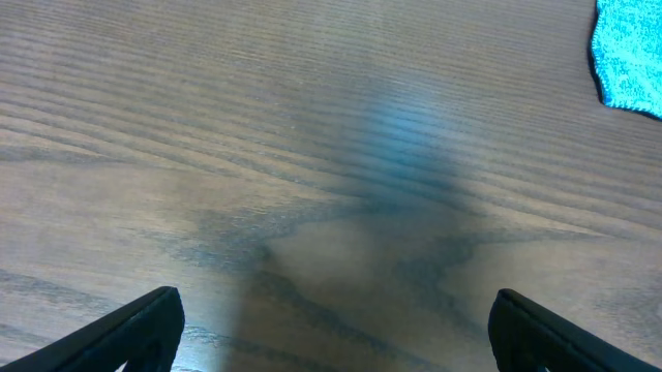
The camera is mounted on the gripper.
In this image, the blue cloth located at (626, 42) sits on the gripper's right.
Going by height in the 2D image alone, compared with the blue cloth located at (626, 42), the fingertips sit lower.
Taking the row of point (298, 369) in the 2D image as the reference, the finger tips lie above it.
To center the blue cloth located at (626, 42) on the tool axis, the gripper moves 20.0cm right and 6.1cm up.
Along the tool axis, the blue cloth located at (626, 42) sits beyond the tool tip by 17.7cm.
